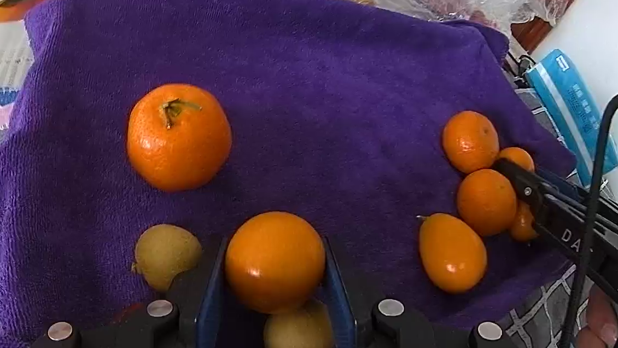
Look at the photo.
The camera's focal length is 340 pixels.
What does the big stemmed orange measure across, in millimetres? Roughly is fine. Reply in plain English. My estimate is 40 mm.
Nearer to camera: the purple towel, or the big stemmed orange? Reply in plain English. It looks like the big stemmed orange is nearer.
